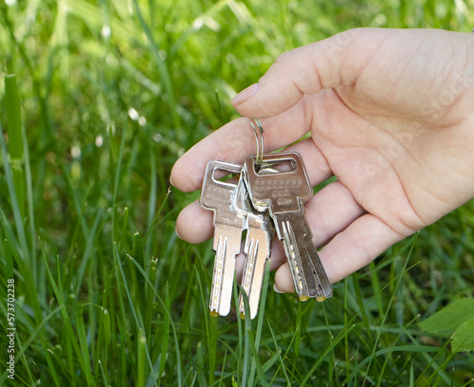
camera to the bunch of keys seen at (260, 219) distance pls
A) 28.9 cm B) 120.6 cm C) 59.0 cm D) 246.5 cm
A
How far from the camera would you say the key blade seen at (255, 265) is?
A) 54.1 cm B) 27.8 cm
B
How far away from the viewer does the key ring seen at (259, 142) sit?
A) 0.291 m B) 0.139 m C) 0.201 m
A
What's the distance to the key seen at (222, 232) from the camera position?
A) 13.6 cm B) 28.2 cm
B
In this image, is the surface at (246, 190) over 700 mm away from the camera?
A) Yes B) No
B
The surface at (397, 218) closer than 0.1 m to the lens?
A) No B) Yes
A
